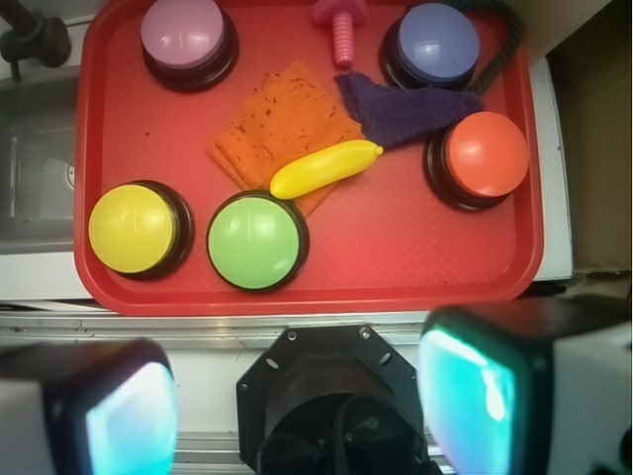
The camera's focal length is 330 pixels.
Verify: width of the yellow toy > 0.016 m?
=> Yes.
How long is the yellow toy, as best you can tell? Report lengths in metres.
=> The physical length of the yellow toy comes to roughly 0.089 m.
Need depth of the yellow button from the camera. Report lengths in metres.
=> The yellow button appears at a camera distance of 0.247 m.
